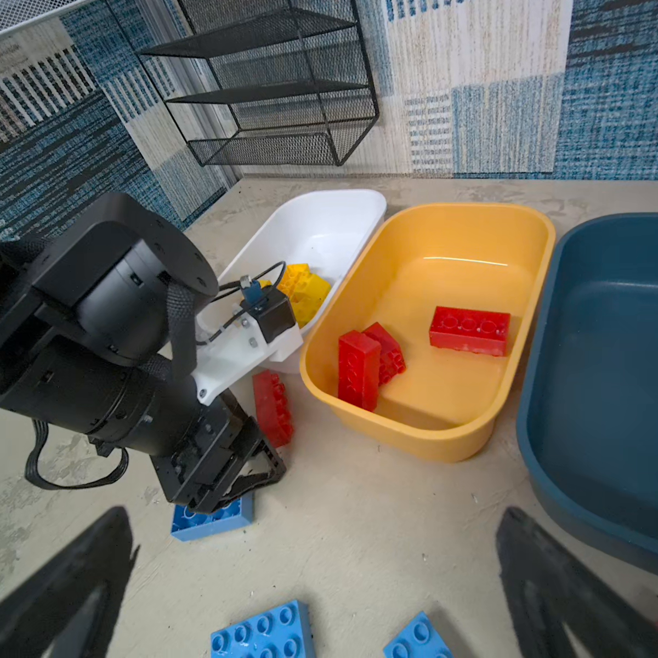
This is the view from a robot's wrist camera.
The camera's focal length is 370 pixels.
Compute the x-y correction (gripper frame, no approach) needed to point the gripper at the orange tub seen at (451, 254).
15.1 cm right, 3.1 cm down.
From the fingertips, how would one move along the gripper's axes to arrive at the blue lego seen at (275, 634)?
2.7 cm left, 18.4 cm down, 6.8 cm forward.
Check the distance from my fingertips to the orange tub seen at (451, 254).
38.1 cm.
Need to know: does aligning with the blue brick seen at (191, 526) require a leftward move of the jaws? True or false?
True.
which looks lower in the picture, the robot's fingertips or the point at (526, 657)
The point at (526, 657).
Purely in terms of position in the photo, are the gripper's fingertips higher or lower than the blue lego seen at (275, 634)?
Higher.
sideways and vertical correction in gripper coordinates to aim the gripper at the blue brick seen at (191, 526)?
10.5 cm left, 19.0 cm down.
